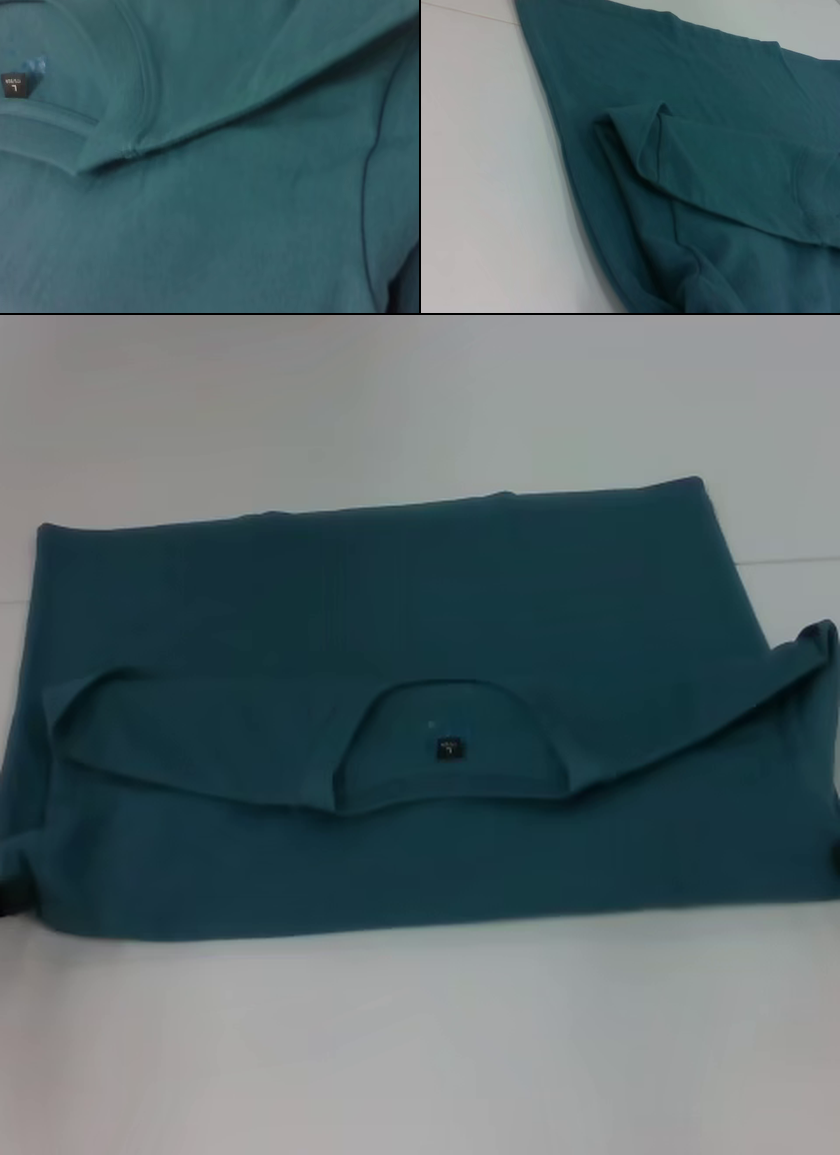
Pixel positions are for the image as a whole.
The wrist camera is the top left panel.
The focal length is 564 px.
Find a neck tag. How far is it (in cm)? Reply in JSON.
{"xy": [17, 84], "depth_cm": 32.6}
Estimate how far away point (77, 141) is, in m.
0.30
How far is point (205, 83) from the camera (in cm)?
28.5
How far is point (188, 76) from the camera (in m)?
0.29
